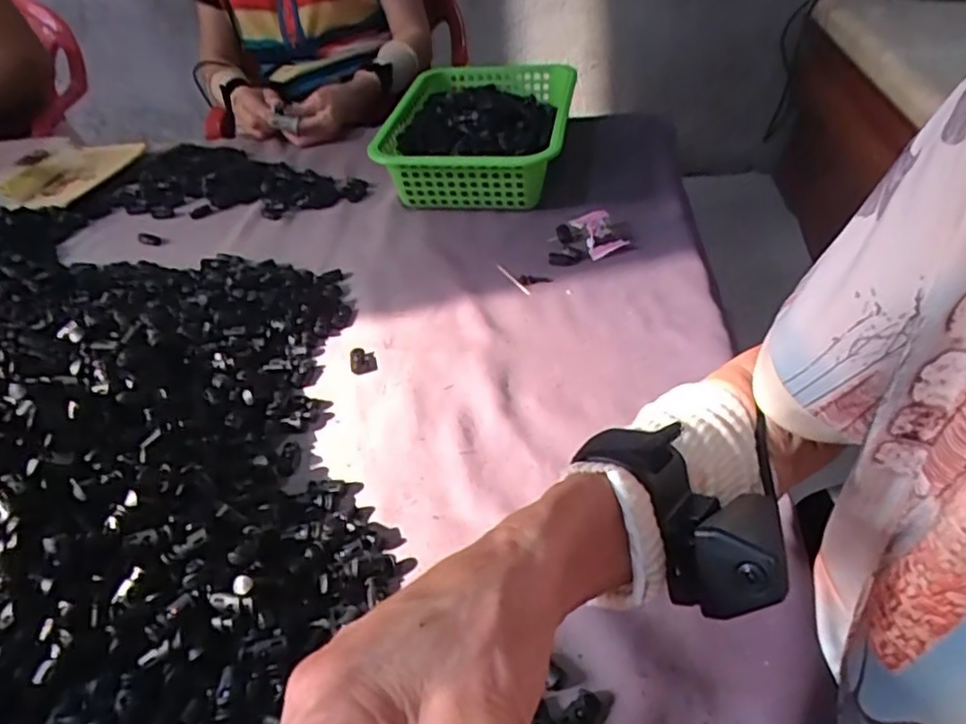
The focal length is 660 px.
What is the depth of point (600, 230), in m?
0.703
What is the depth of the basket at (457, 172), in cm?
86.4
